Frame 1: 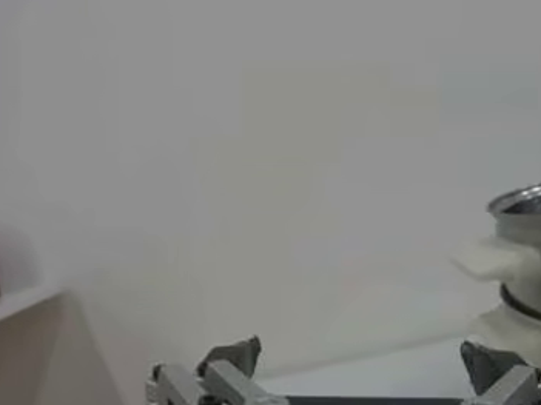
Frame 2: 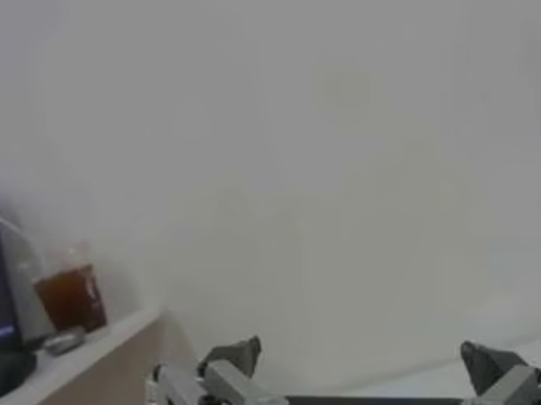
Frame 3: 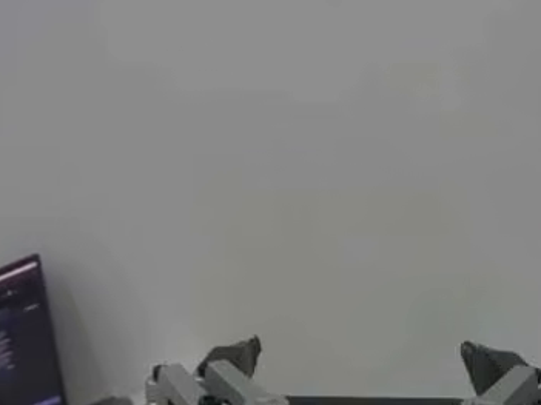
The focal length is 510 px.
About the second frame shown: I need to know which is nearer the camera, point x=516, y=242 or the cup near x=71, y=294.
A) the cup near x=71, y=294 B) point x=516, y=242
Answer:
B
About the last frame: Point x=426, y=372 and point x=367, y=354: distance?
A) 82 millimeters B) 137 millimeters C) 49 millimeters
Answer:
A
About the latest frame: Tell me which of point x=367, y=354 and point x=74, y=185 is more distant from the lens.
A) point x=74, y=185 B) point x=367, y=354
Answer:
A
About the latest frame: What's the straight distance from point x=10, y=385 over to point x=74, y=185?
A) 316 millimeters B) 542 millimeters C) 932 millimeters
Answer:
A
